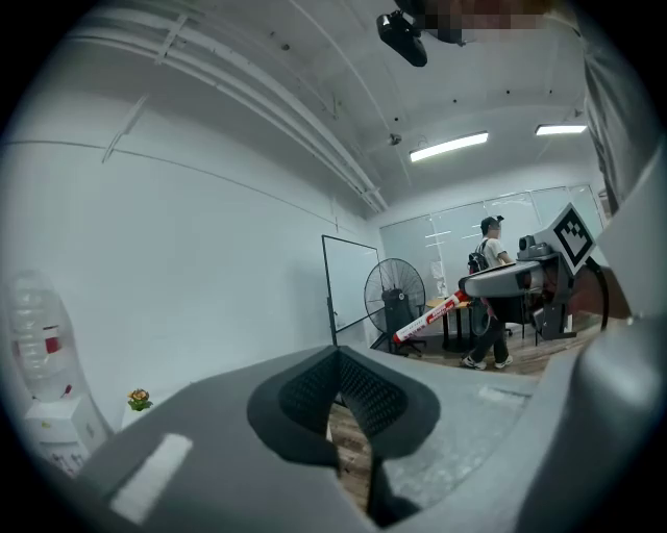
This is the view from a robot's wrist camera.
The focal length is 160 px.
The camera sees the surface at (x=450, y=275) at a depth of 2.39 meters.
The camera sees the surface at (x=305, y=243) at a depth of 1.64 meters.
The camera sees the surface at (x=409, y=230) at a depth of 2.82 meters.
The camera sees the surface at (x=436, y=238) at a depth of 2.55 meters.
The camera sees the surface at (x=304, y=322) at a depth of 1.42 meters.
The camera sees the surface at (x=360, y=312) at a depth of 1.62 meters.
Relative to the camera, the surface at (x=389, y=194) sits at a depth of 3.04 meters.
